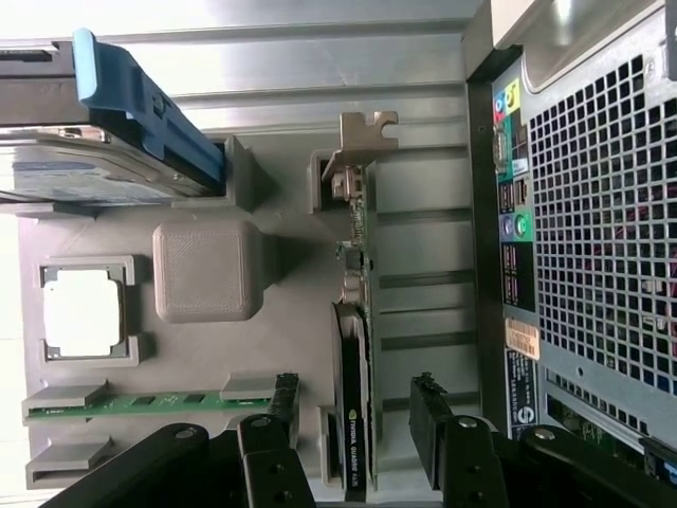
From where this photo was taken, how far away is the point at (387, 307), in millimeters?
266 mm
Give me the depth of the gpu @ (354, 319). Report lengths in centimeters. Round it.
19 cm
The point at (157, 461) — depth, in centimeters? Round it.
8 cm
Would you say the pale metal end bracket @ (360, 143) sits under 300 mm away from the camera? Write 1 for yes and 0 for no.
1
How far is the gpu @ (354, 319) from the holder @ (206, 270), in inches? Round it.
3 in
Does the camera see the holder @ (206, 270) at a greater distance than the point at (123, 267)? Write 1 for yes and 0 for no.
0
